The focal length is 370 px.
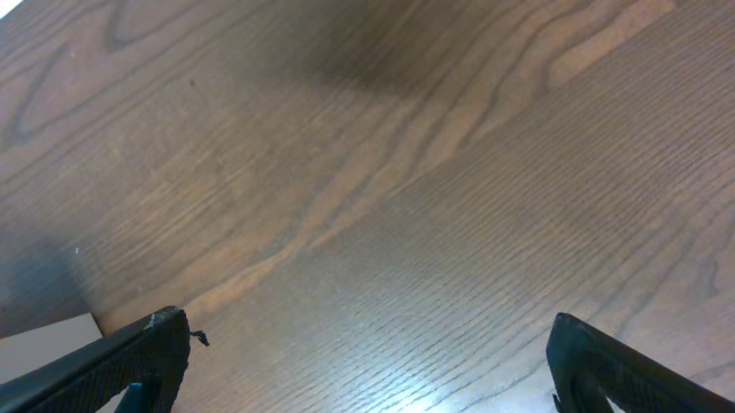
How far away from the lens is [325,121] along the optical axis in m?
0.300

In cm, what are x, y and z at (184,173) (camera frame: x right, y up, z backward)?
(-15.4, 2.7, -31.8)

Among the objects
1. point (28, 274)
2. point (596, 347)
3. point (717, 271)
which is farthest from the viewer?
point (28, 274)

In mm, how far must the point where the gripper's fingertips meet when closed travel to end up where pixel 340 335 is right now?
210

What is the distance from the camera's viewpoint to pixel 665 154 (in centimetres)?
26.1

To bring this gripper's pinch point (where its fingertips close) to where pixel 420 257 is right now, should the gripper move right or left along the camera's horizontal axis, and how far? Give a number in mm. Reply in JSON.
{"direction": "right", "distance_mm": 44}

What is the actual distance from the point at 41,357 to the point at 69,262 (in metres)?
0.093

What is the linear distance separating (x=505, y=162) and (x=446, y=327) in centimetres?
13.2

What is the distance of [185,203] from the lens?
317 mm

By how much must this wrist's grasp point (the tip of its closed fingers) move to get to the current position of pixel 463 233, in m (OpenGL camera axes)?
(0.075, 0.013, -0.186)

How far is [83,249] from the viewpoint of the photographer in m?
0.331

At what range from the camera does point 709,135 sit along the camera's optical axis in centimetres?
25.7

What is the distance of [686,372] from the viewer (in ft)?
0.838

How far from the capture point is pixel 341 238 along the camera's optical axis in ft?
0.968

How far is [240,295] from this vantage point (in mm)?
307

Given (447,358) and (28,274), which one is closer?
(447,358)

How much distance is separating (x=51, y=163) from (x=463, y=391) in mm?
409

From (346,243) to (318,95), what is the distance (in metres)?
0.121

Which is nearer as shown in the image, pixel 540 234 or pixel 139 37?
pixel 540 234

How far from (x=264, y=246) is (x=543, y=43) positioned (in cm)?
26.7

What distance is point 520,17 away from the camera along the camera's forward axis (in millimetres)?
279

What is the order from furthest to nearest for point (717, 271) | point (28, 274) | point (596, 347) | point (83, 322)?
point (28, 274)
point (83, 322)
point (717, 271)
point (596, 347)

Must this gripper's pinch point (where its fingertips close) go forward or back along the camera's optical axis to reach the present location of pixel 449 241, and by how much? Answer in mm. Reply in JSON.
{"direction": "forward", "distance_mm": 188}

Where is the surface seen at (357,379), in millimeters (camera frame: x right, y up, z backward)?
(-5, -136, -290)

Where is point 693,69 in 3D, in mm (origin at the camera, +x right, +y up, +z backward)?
(232, 95, -260)

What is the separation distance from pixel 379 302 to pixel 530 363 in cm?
11.8
